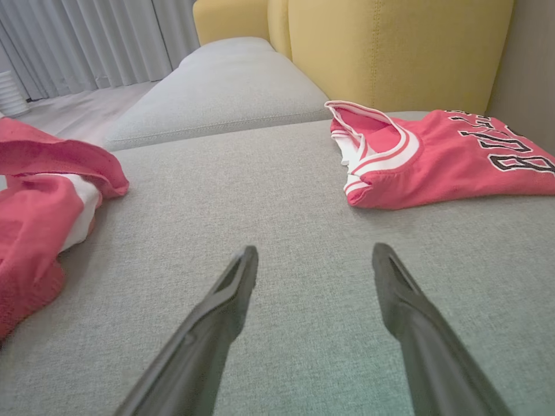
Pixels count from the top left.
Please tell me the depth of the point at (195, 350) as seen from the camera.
Looks like 6.7cm.
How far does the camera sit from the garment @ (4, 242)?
Somewhere near 19.7cm.
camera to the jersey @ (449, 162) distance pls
I'd say 24.0cm.
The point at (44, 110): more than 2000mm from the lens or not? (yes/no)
yes
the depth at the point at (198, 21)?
I'd say 264.5cm.
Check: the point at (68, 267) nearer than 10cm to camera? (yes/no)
no
